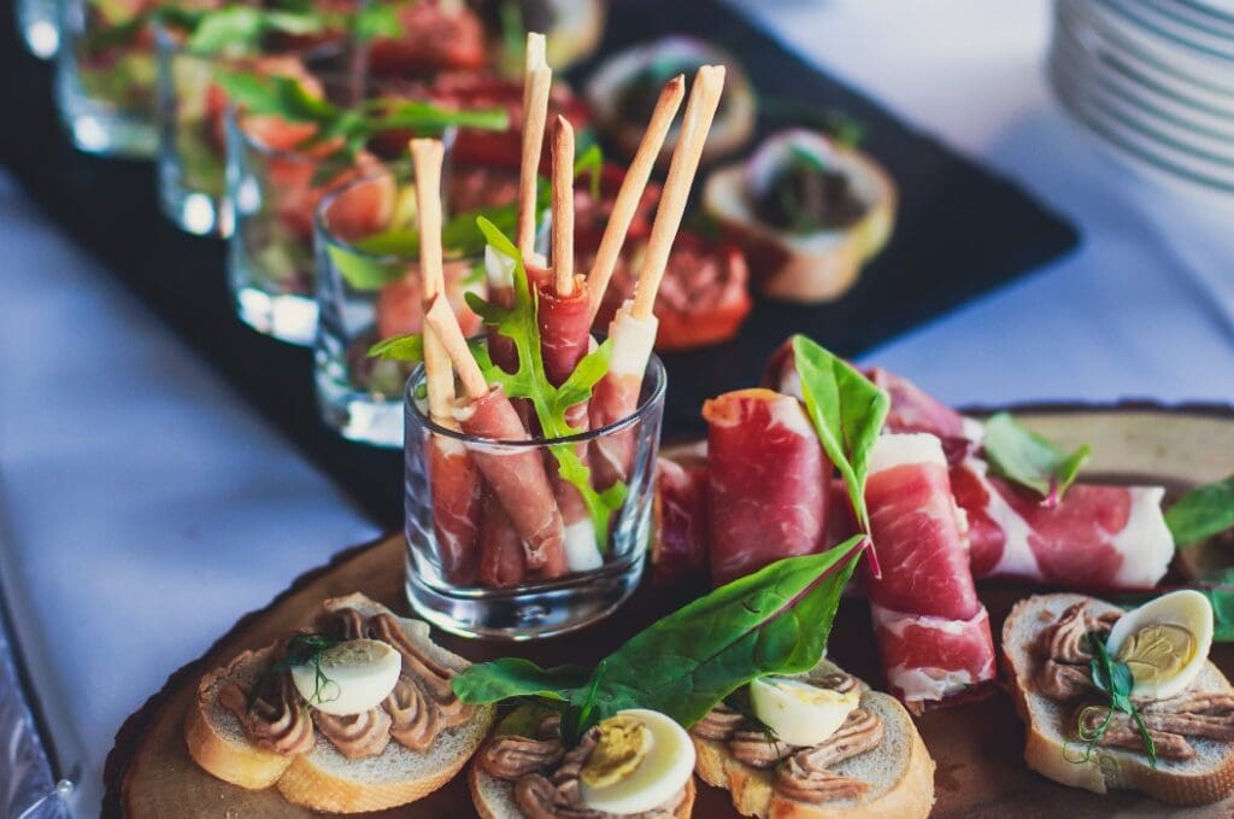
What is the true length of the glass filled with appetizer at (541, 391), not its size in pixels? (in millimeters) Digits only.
146

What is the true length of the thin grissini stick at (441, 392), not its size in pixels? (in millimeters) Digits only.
109

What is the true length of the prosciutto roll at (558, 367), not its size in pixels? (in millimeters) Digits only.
70

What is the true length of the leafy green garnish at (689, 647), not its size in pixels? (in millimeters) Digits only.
97

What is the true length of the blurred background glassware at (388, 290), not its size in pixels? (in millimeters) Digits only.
87

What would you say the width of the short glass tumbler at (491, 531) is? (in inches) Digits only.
2.5

